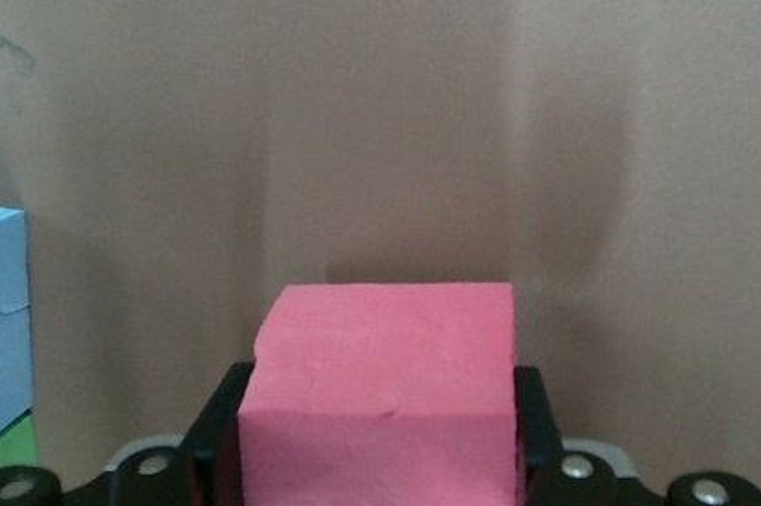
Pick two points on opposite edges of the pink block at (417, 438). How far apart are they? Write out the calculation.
Actual size: about 5.1 cm
Endpoints: (241, 438), (514, 438)
Size in the image = 514 - 241 = 273 px
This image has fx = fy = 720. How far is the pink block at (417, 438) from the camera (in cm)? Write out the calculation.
Depth = focal length * actual size / size in the image = 720 * 5.1 / 273 = 13.5 cm
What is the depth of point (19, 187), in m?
0.198
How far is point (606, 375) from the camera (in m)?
0.192
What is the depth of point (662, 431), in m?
0.193
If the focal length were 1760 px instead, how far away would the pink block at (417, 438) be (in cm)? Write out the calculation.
Depth = focal length * actual size / size in the image = 1760 * 5.1 / 273 = 32.9 cm
